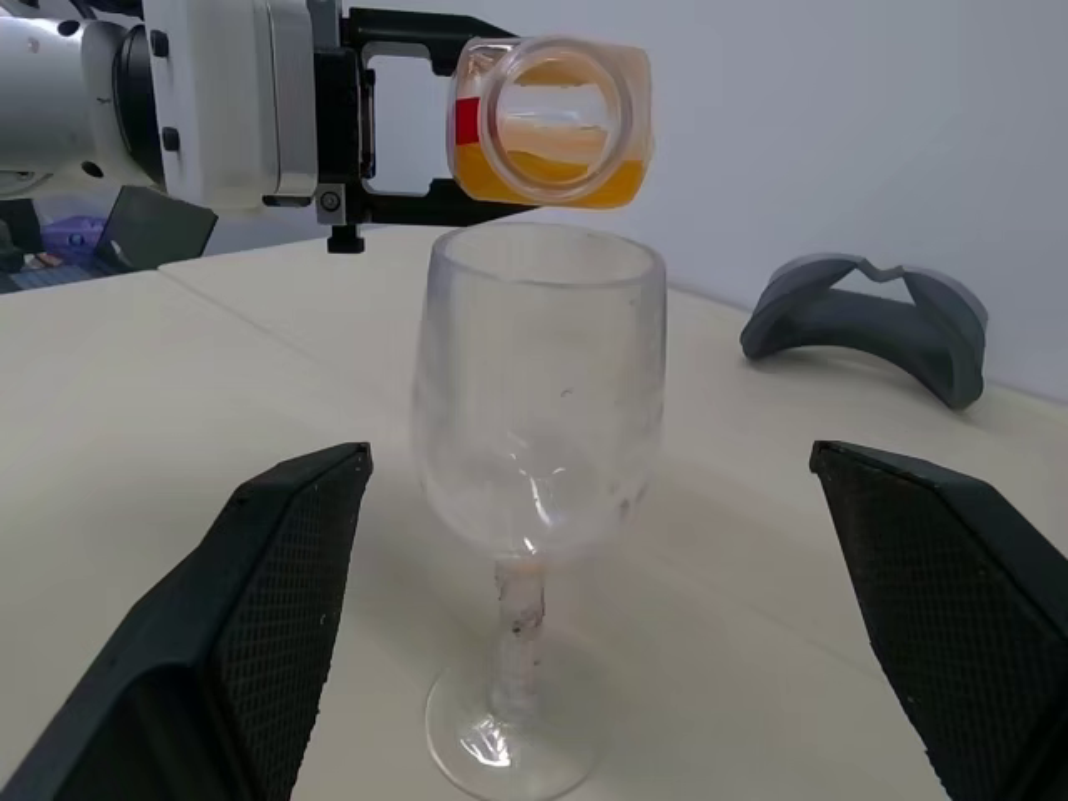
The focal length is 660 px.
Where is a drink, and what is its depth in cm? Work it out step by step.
Position in the image: (544, 171)
Endpoints: (546, 205), (555, 37)
Size in the image = √((555 - 546)² + (205 - 37)²) = 168 px
Real size ≈ 3.9 cm
Depth = focal length · real size / size in the image = 660 · 3.9 / 168 = 15.3 cm
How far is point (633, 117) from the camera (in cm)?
16.1
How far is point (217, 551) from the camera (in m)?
0.066
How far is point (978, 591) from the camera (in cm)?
6.6
